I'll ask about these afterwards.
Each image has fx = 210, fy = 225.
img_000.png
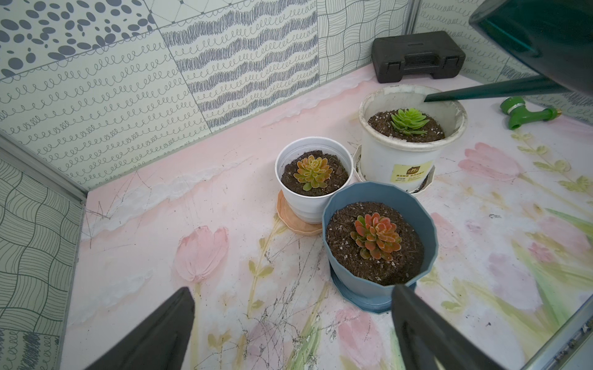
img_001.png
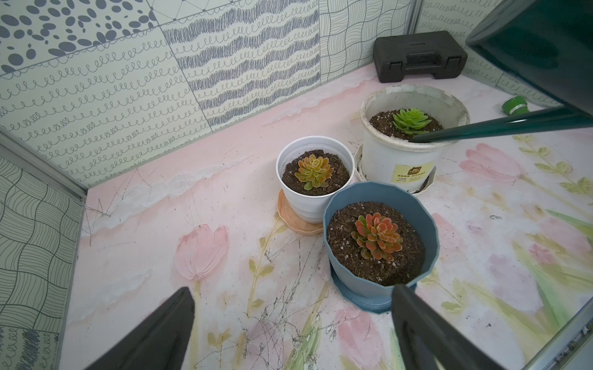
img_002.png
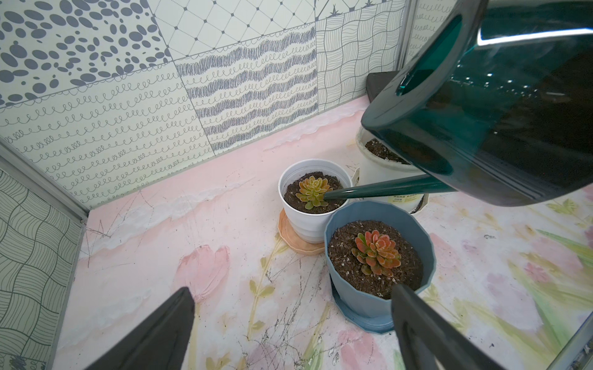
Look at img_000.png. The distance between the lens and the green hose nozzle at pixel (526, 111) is 18.9 in.
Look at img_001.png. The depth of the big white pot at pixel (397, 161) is 13.8 in.
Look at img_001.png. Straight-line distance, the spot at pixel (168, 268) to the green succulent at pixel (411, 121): 20.5 in.
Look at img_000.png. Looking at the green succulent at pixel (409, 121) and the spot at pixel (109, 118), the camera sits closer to the green succulent at pixel (409, 121).
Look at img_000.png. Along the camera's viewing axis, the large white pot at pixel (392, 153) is 13.5 in out.
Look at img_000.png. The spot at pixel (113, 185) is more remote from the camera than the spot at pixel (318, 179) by 8.9 in.
